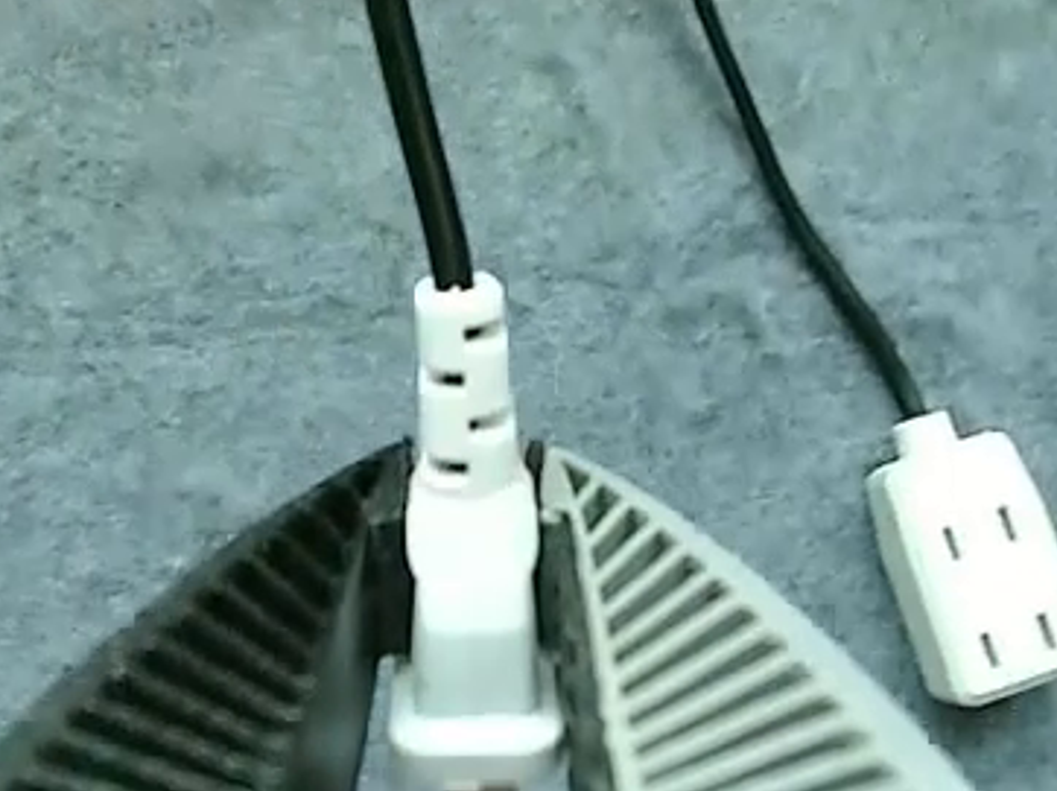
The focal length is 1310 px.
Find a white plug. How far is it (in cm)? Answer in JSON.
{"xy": [970, 556], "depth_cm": 26.3}
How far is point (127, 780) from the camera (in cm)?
8.7
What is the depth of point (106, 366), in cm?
27.6
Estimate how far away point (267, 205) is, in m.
0.281
